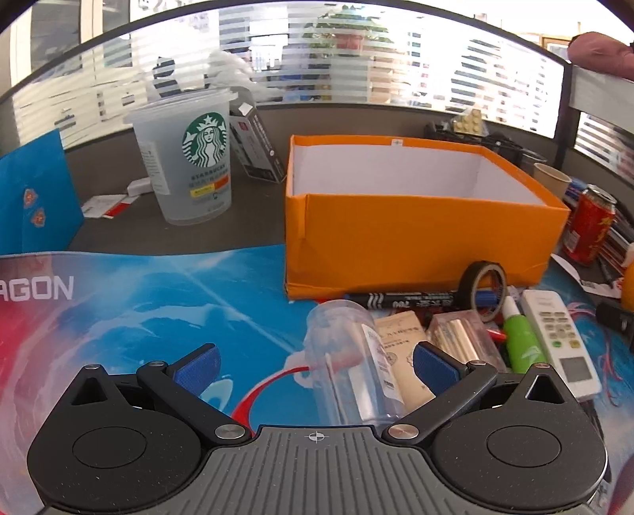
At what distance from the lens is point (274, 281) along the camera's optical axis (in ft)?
0.96

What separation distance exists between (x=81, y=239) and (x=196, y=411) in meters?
0.49

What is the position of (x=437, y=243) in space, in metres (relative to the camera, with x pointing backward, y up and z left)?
(-0.232, 0.025, -0.099)

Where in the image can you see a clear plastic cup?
(349, 357)

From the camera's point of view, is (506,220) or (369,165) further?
(369,165)

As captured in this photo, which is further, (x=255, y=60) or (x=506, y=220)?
(x=255, y=60)

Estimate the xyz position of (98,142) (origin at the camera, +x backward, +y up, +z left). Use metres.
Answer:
(-0.436, 0.270, 0.452)

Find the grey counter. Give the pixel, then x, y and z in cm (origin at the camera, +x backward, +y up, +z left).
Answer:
[119, 234], at (-37.7, 6.0, 30.5)

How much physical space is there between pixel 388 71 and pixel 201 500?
586 millimetres

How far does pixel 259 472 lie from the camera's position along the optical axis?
47 mm

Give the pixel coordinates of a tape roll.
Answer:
[484,287]

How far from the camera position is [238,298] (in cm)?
27.4

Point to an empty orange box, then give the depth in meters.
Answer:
(416,242), 0.230 meters

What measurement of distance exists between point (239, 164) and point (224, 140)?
0.14 meters

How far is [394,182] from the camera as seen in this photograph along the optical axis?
40.1 cm

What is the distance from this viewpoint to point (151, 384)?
0.250 feet

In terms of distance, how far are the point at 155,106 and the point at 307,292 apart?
0.915 ft

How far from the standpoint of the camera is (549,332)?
21.0 centimetres

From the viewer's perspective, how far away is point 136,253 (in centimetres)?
33.8

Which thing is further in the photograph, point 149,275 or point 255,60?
point 255,60

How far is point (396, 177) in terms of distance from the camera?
1.302 feet
